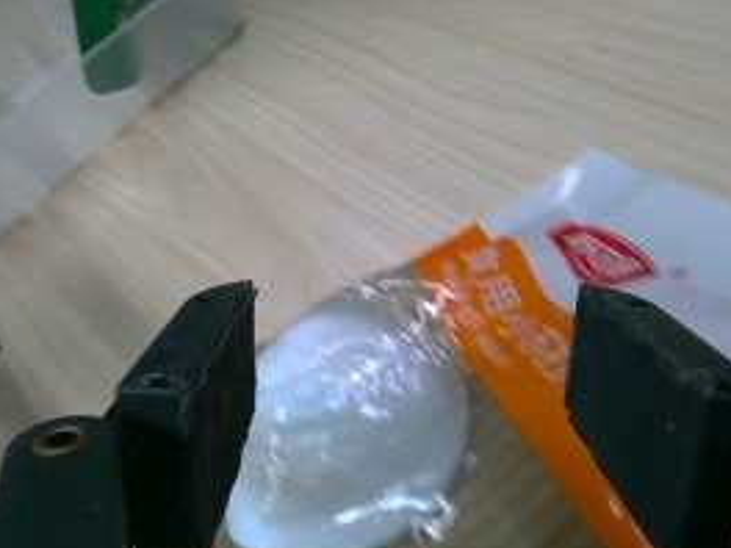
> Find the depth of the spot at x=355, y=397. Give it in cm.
Depth: 18.9 centimetres.
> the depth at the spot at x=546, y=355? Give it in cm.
It's about 17.8 centimetres away.
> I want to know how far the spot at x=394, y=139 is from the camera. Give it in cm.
The spot at x=394, y=139 sits about 28.6 centimetres away.
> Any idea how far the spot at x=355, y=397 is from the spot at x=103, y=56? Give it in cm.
Approximately 23.2 centimetres.
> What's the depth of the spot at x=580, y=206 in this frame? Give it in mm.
I'd say 236 millimetres.
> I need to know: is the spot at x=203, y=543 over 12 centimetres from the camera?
no
